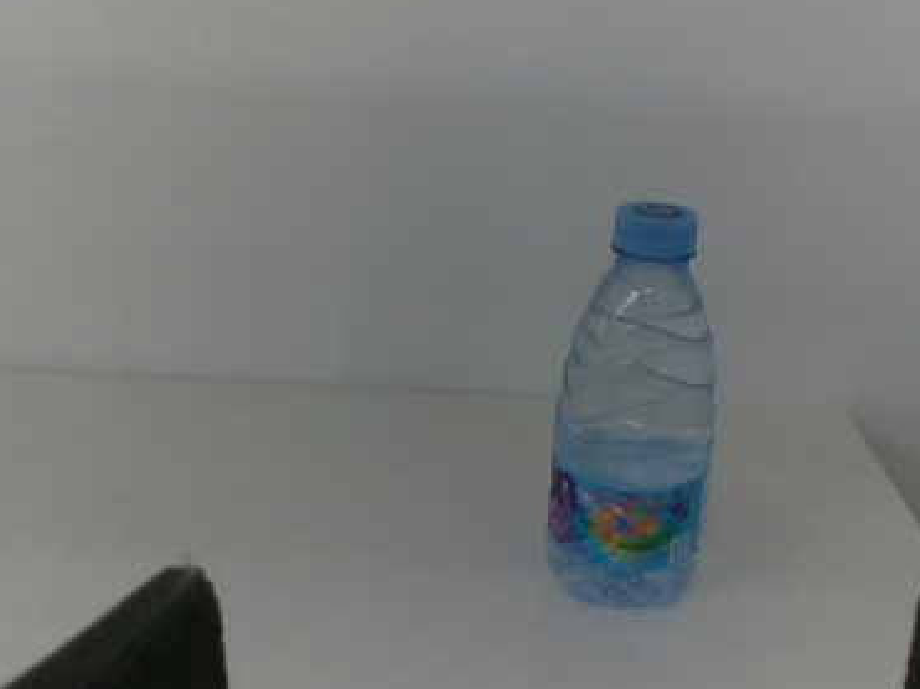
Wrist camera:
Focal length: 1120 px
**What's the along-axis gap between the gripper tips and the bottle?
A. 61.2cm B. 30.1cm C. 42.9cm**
B.

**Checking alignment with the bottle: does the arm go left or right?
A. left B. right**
B.

